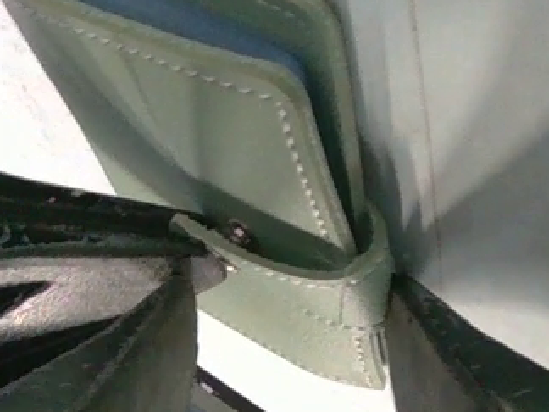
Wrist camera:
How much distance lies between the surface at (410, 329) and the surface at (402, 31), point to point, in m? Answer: The distance is about 0.055 meters.
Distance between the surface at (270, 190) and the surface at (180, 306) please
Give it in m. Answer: Roughly 0.030 meters.
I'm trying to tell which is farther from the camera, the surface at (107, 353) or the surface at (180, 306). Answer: The surface at (180, 306), it's more distant.
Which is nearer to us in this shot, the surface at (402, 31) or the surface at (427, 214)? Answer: The surface at (402, 31) is closest.
